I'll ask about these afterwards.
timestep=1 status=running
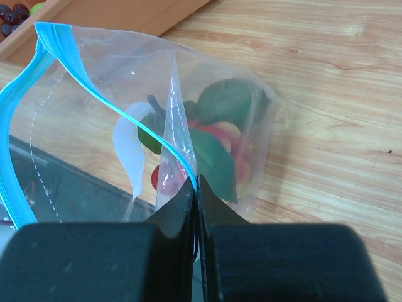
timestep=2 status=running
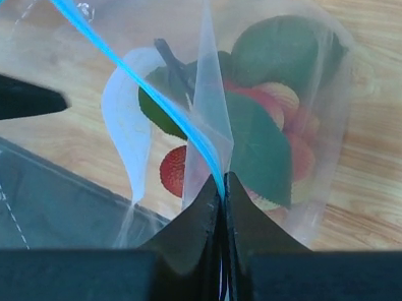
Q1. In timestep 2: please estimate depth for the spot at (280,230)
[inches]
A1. Roughly 3.7 inches from the viewpoint.

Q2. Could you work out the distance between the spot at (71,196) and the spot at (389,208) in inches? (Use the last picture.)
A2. About 12.7 inches.

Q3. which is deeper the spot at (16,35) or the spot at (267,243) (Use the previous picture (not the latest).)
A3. I'd go with the spot at (16,35).

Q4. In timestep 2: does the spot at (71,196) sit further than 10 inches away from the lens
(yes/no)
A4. Yes

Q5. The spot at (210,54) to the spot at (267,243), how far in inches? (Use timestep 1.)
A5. It comes to 13.8 inches.

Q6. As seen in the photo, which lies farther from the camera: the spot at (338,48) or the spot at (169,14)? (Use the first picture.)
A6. the spot at (169,14)

